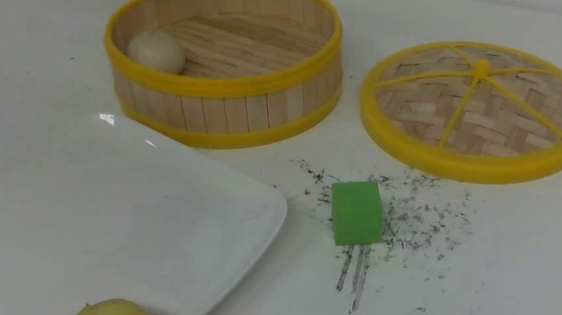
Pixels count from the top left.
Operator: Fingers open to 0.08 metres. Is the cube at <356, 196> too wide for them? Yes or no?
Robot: no
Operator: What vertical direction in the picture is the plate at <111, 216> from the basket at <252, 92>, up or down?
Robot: down
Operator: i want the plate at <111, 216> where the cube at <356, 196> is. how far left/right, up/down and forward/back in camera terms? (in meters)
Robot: 0.187 metres to the right, 0.014 metres up, 0.021 metres back
